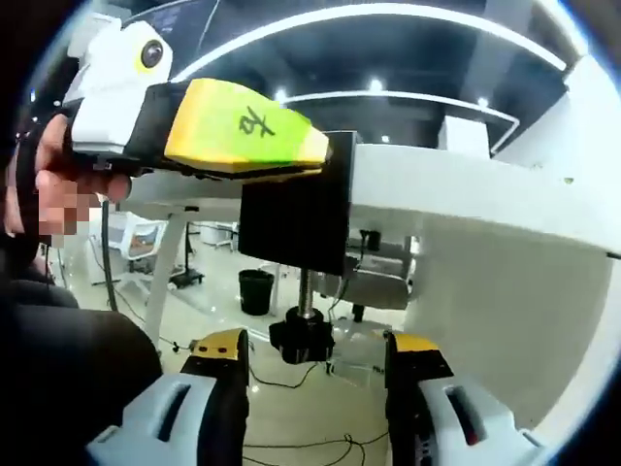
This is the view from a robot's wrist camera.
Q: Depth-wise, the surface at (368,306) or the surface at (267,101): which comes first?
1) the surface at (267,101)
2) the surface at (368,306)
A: 1
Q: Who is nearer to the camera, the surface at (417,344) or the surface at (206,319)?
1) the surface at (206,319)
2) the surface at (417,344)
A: 2
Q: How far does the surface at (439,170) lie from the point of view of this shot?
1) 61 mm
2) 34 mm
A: 1
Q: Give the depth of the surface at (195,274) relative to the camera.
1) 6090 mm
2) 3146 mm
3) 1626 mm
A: 3
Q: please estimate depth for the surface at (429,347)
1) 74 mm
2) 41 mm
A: 1
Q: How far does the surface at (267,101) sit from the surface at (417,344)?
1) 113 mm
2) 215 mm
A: 1
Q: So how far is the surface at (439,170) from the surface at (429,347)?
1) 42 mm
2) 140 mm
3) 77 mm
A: 3
